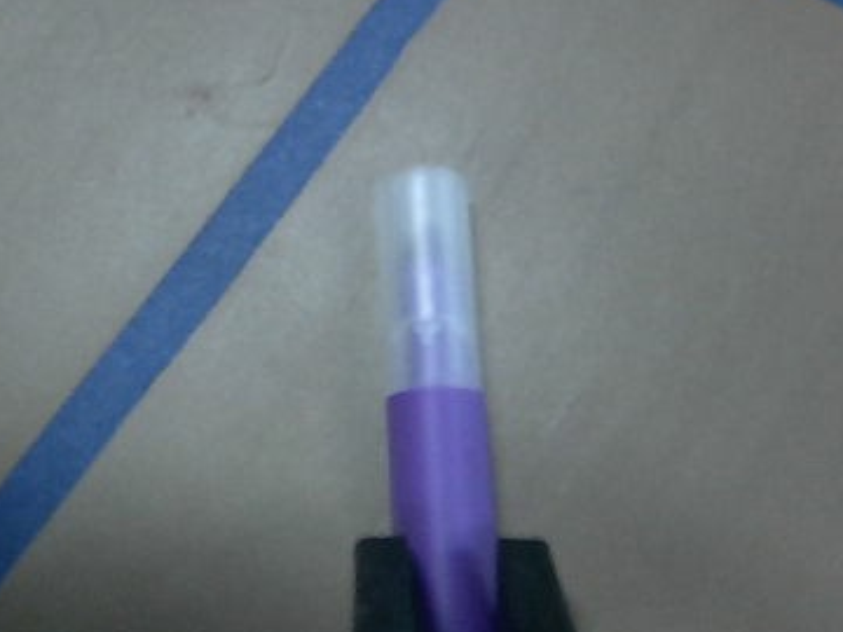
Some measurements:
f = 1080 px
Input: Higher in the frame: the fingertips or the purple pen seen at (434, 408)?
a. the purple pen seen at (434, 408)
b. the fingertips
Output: a
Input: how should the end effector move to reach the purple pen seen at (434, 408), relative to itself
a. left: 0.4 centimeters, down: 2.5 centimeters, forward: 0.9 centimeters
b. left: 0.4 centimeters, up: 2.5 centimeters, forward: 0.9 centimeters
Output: b
